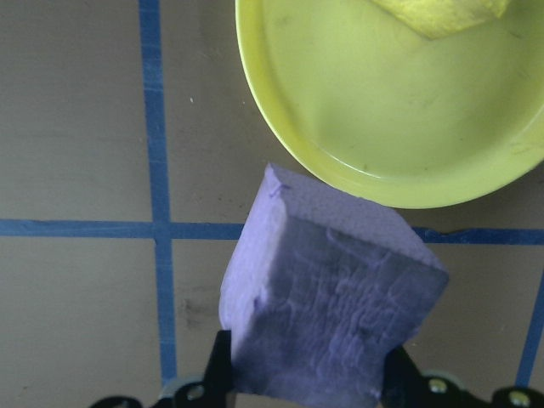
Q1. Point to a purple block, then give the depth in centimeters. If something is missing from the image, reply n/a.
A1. column 327, row 307, 11.5 cm

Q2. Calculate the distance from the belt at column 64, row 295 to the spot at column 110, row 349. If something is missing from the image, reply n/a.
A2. n/a

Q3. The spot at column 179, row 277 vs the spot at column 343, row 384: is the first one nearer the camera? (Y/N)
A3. N

